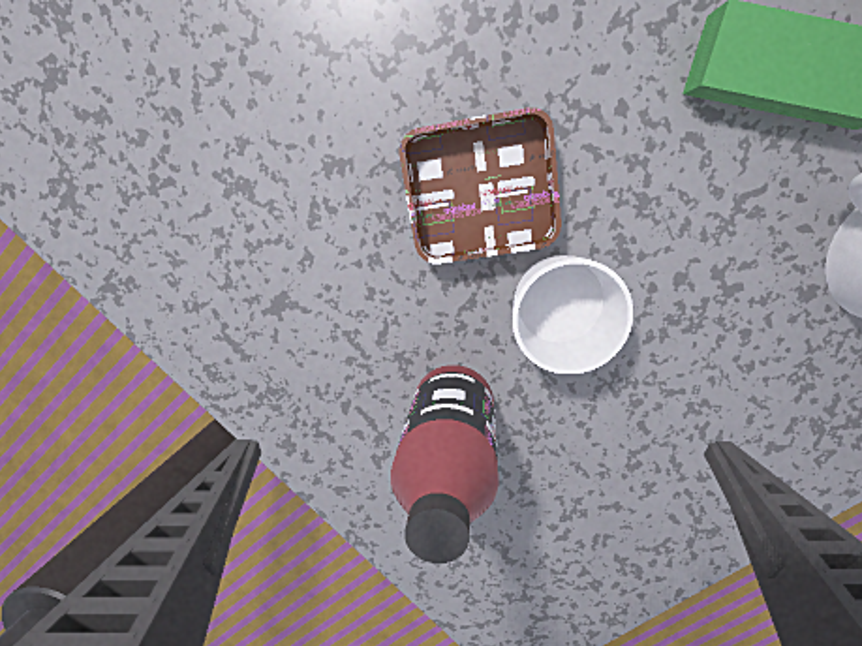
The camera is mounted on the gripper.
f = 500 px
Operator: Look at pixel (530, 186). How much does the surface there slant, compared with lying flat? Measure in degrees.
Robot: 0°.
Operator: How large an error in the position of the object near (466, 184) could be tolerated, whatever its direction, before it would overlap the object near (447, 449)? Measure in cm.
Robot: 7.7 cm.
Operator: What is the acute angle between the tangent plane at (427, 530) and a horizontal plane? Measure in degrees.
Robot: 0°.
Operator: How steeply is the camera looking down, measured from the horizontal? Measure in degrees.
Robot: 75°.
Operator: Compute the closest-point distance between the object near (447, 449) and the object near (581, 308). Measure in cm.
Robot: 4.1 cm.
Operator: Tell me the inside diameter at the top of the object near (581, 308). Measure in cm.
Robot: 6.5 cm.
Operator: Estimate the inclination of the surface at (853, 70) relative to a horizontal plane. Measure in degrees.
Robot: 0°.
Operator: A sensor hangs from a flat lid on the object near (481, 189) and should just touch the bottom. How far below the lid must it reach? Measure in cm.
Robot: 2.3 cm.
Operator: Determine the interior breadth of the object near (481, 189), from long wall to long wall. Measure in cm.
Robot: 7.4 cm.
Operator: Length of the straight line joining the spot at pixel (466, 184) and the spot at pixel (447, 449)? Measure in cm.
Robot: 17.3 cm.
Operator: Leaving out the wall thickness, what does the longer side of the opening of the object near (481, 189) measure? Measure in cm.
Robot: 8.5 cm.
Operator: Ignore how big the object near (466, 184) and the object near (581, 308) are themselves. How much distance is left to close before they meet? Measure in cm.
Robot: 0.8 cm.
